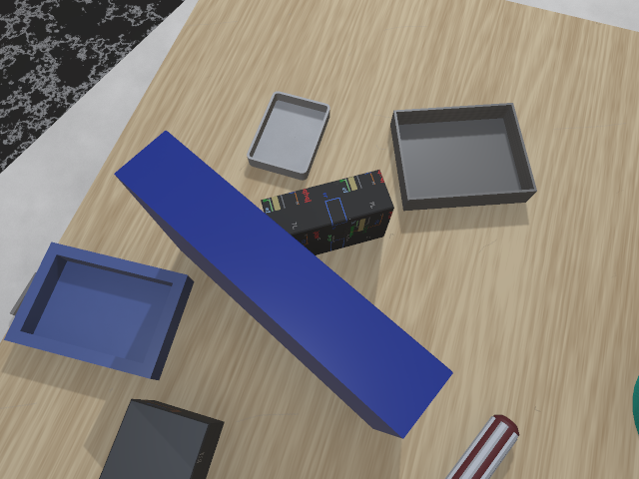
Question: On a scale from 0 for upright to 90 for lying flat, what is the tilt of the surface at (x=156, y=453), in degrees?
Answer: 90 deg

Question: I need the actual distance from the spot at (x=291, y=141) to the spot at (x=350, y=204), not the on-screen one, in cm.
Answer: 10.4 cm

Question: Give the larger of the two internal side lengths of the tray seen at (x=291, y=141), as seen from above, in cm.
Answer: 6.3 cm

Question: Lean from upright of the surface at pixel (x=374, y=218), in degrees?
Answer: 0 deg

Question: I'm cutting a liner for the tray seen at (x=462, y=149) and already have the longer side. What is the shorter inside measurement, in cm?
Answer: 7.4 cm

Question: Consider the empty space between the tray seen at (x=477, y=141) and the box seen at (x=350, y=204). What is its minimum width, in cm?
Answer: 2.1 cm

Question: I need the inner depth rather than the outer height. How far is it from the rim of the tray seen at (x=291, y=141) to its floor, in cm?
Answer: 0.9 cm

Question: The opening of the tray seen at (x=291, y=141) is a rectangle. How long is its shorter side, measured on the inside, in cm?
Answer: 4.5 cm

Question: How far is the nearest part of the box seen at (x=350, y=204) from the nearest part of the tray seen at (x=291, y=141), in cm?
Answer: 3.3 cm

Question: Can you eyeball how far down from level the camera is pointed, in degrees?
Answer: 69 deg

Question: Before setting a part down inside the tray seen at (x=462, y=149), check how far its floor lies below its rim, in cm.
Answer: 1.7 cm

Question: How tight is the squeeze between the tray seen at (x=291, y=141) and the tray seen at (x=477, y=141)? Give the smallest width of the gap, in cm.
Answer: 5.0 cm

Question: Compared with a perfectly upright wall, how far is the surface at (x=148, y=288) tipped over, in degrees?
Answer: 90 deg

